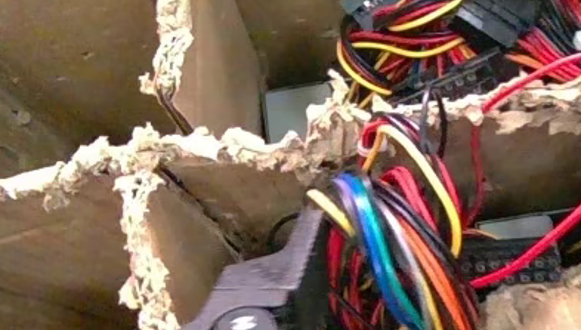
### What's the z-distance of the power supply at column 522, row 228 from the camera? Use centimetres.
22.3 cm

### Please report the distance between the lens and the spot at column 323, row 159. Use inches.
6.8 in

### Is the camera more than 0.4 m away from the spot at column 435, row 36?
no

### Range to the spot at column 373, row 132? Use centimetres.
16.7 cm

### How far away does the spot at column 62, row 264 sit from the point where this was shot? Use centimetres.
22.8 cm

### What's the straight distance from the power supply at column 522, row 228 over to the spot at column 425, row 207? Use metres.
0.081 m

